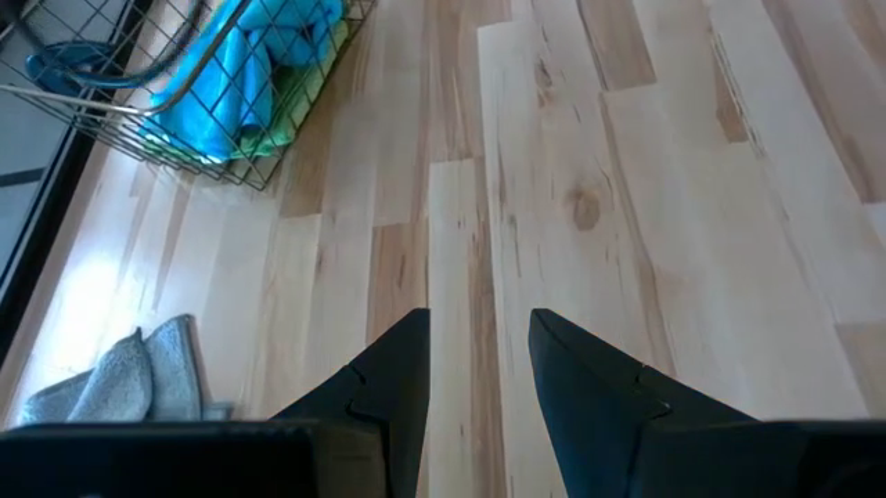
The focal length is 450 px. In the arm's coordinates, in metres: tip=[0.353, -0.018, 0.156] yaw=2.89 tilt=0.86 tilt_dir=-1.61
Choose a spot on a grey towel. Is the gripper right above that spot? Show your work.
Grey towel: pixel (140, 386)
Spot straight below the gripper: (536, 421)
Offset right in the picture ≈ -0.270 m
Offset up in the picture ≈ 0.029 m
Picture right, in the arm's axes = (cos(yaw), sin(yaw)) = (cos(2.89), sin(2.89)) = (-0.969, 0.249)
Picture up, in the arm's axes = (-sin(yaw), cos(yaw)) = (-0.249, -0.969)
Move = offset right × picture right + offset up × picture up = -0.270 × (-0.969, 0.249) + 0.029 × (-0.249, -0.969) = (0.254, -0.095) m
New position = tip + move = (0.353, -0.018) + (0.254, -0.095) = (0.607, -0.113) m
Length of the move = √(0.254² + (-0.095)²) = 0.271 m
Lined up (within 0.02 m)? 0.271 ≥ 0.02, so no
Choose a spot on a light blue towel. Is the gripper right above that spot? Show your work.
Light blue towel: pixel (278, 35)
Spot straight below the gripper: (536, 421)
Offset right in the picture ≈ -0.181 m
Offset up in the picture ≈ 0.306 m
Picture right, in the arm's axes = (cos(yaw), sin(yaw)) = (cos(2.89), sin(2.89)) = (-0.969, 0.249)
Picture up, in the arm's axes = (-sin(yaw), cos(yaw)) = (-0.249, -0.969)
Move = offset right × picture right + offset up × picture up = -0.181 × (-0.969, 0.249) + 0.306 × (-0.249, -0.969) = (0.099, -0.342) m
New position = tip + move = (0.353, -0.018) + (0.099, -0.342) = (0.452, -0.360) m
Length of the move = √(0.099² + (-0.342)²) = 0.356 m
Lined up (within 0.02 m)? 0.356 ≥ 0.02, so no
